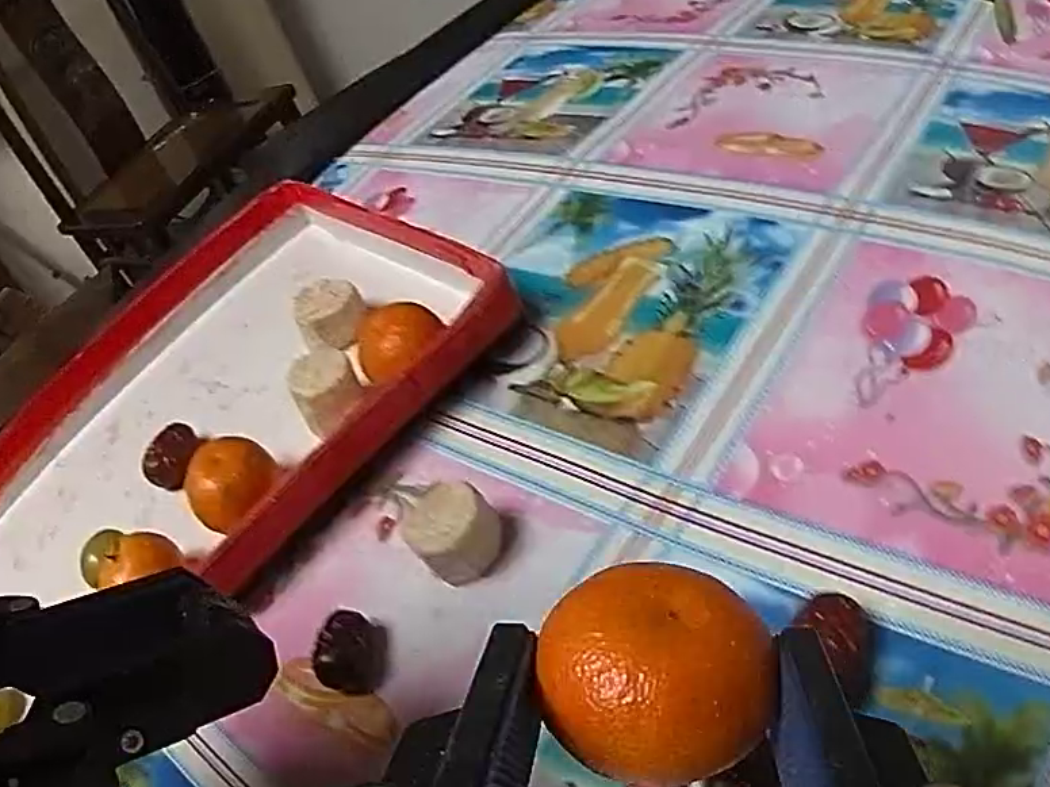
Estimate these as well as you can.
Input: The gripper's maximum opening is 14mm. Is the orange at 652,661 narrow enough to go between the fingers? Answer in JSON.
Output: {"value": false}
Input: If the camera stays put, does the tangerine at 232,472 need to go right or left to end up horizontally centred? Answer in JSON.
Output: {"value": "right"}
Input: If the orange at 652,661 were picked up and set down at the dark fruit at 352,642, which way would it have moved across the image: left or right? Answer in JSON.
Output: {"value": "left"}
